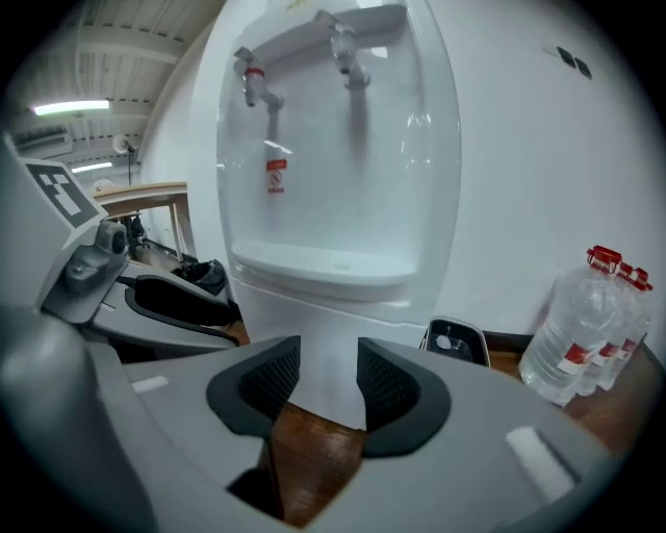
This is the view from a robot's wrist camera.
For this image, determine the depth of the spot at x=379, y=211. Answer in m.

Around 0.144 metres

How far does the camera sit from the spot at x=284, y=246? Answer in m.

Around 0.197 metres

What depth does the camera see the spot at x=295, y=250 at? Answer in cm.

Around 18.2 centimetres

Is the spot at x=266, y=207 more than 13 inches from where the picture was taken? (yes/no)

No

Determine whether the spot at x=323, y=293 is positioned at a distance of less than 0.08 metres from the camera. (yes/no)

No

